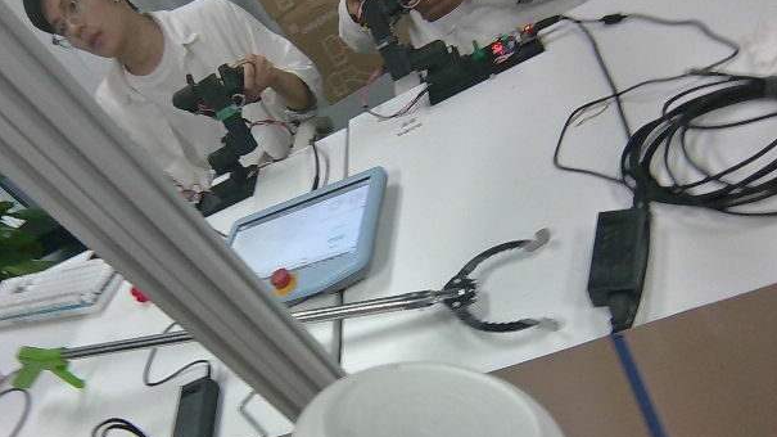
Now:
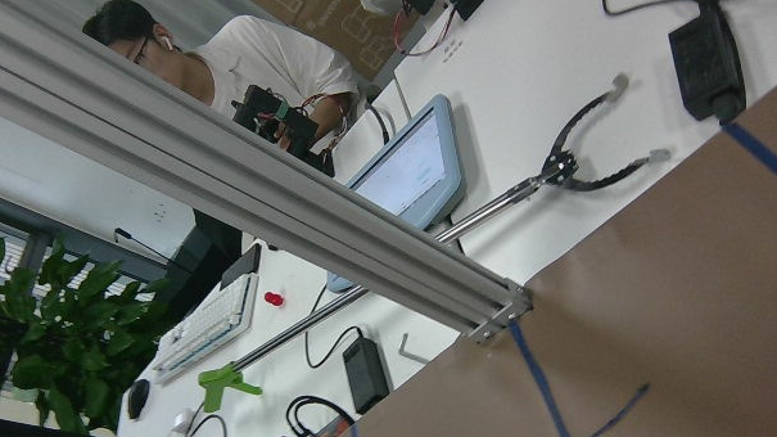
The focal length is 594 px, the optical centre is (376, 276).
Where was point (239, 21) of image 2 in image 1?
[214, 2]
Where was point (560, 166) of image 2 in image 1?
[460, 292]
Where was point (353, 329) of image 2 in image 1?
[204, 363]
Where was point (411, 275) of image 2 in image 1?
[268, 363]
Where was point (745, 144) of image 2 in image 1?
[625, 360]
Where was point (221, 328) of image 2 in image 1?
[70, 301]
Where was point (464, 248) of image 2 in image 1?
[344, 330]
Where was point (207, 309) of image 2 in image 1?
[66, 273]
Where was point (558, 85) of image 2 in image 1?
[488, 210]
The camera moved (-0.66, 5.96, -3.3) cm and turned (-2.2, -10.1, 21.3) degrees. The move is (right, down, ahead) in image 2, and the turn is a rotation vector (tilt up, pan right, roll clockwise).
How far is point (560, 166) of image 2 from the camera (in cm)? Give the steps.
Same point in image 1: (460, 292)
Lens distortion: small
With the camera's turn undone = (460, 292) rotated by (2.2, 10.1, -21.3) degrees = (564, 217)
Disparity in y = 217 − 166 = 51 px
Pixels from centre = 217 − 276 = -59 px
Depth = (focal length × move down − pixels from centre × move ahead) / disparity = (594 × 5.96 − (-59) × (-3.3)) / 51 = (3540.24 − 194.7) / 51 = 3345.54 / 51 = 65.6 cm
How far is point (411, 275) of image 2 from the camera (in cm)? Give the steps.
Same point in image 1: (268, 363)
Lens distortion: small
With the camera's turn undone = (268, 363) rotated by (2.2, 10.1, -21.3) degrees = (406, 353)
Disparity in y = 353 − 275 = 78 px
Pixels from centre = 353 − 276 = 77 px
Depth = (focal length × move down − pixels from centre × move ahead) / disparity = (594 × 5.96 − 77 × (-3.3)) / 78 = (3540.24 − (-254.1)) / 78 = 3794.34 / 78 = 48.6 cm
